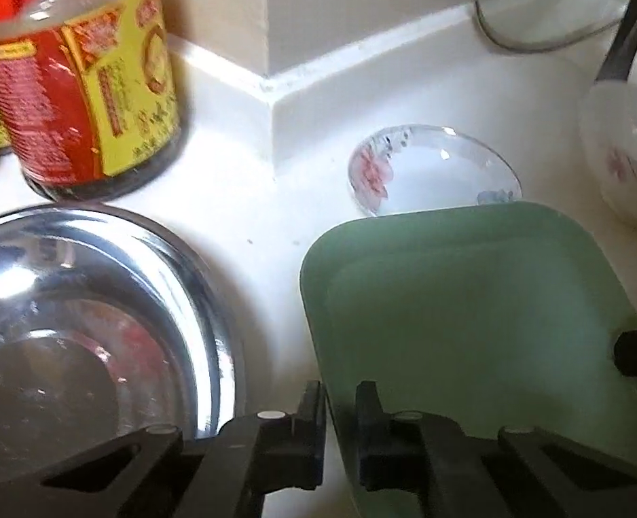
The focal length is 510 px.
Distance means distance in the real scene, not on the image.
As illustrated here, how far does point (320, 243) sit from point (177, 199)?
0.13 m

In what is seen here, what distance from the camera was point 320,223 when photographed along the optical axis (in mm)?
285

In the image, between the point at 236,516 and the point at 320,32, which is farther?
the point at 320,32

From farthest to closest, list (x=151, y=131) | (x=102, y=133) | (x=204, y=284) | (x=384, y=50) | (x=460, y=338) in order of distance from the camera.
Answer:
1. (x=384, y=50)
2. (x=151, y=131)
3. (x=102, y=133)
4. (x=204, y=284)
5. (x=460, y=338)

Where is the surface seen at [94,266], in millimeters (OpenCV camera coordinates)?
(-108, 3, 227)

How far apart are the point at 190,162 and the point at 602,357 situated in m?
0.26

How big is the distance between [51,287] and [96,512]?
0.20m

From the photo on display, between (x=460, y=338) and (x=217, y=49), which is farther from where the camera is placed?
(x=217, y=49)

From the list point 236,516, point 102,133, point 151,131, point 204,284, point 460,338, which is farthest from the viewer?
point 151,131

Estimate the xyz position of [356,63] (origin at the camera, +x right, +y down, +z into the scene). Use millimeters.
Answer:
(23, -124, 306)

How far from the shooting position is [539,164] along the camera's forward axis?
333 mm

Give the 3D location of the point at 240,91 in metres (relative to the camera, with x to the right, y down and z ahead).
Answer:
(-0.046, -0.097, 0.282)

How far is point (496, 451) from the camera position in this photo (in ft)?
0.28

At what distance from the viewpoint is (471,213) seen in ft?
0.69

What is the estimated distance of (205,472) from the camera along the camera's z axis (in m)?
0.08

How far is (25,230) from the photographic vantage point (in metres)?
0.23

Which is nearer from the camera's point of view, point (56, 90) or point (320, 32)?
point (56, 90)

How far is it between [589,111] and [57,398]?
336mm

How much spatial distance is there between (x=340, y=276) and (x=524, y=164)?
20.1 centimetres

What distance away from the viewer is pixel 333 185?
0.31 m

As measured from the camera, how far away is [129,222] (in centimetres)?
23.0

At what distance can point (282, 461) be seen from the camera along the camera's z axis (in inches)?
3.88

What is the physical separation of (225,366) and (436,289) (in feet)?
0.29
